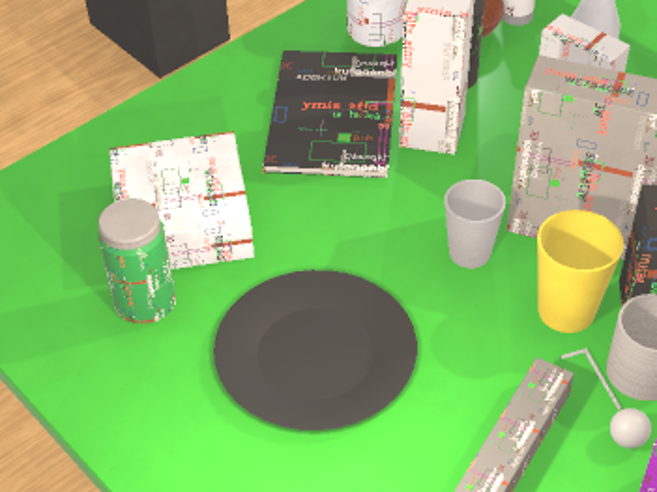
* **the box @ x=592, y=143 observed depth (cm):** 131
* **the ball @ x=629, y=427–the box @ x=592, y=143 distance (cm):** 30
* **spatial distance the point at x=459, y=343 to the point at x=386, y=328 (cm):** 8
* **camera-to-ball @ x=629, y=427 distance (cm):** 121
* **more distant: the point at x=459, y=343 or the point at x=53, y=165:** point at x=53, y=165
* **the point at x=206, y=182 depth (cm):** 143
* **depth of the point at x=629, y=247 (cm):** 133
